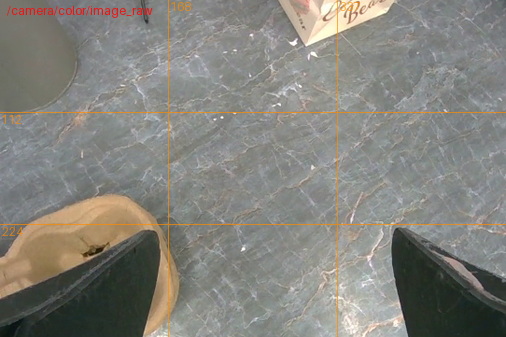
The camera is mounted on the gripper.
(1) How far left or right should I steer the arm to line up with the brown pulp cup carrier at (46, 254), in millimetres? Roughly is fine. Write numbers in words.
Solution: One hundred seventy millimetres to the left.
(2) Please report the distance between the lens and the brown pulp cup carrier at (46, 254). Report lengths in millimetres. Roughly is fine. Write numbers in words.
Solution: Two hundred ninety-six millimetres.
